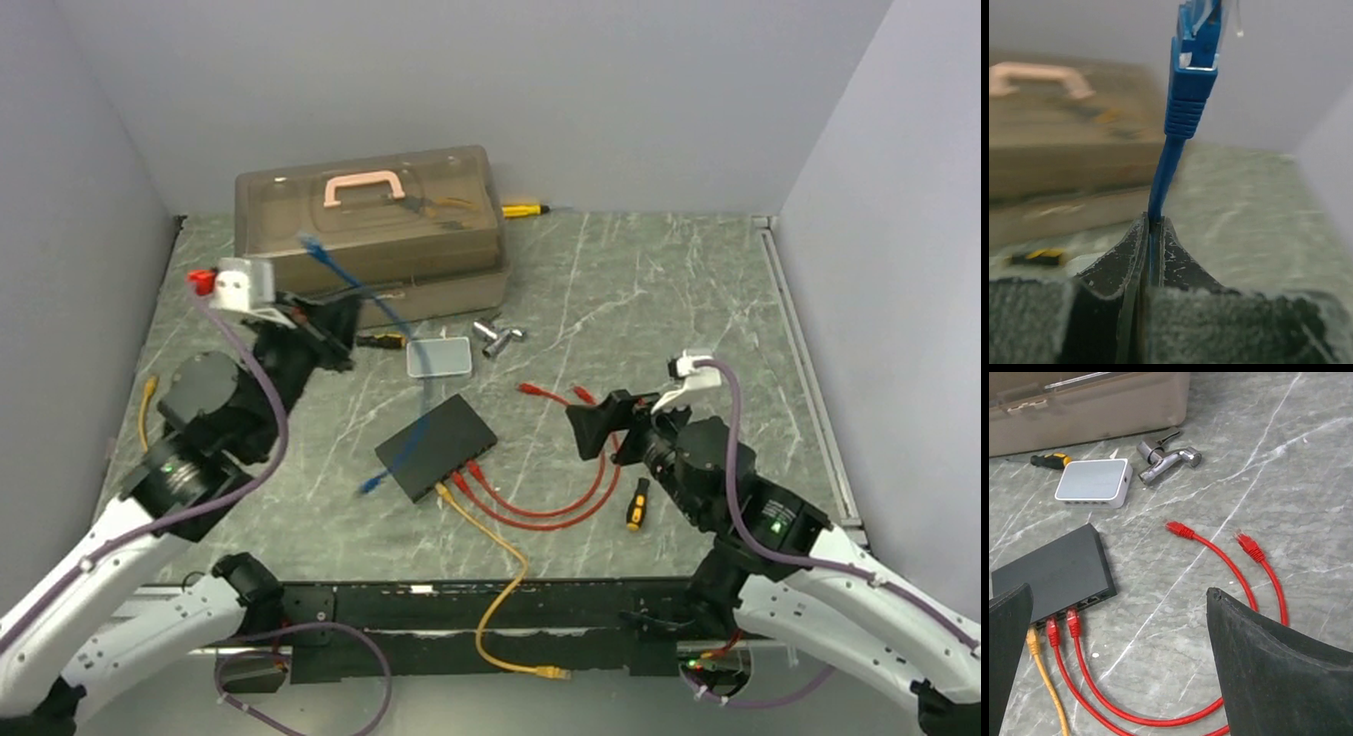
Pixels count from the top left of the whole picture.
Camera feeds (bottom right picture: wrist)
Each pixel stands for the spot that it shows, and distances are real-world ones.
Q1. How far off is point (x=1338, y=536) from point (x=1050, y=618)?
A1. Around 329 millimetres

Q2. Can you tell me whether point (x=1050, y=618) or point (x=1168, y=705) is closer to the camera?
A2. Point (x=1168, y=705)

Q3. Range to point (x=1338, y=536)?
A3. Around 360 millimetres

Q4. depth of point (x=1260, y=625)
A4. Around 102 millimetres

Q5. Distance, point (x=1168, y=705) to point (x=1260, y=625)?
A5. Around 262 millimetres

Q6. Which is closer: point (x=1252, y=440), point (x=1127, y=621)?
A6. Point (x=1127, y=621)

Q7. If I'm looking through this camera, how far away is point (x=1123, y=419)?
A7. Around 464 millimetres

